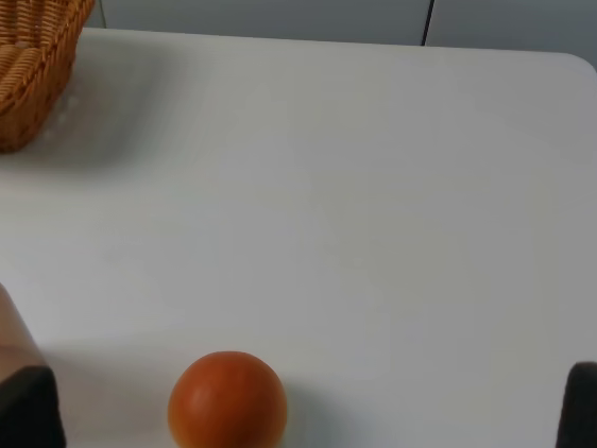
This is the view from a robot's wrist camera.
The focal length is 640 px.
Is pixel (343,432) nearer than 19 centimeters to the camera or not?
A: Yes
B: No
B
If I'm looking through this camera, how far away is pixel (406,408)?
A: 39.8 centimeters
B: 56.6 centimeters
A
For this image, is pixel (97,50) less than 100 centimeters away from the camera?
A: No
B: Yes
B
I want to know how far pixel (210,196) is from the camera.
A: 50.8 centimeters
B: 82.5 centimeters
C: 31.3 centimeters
A
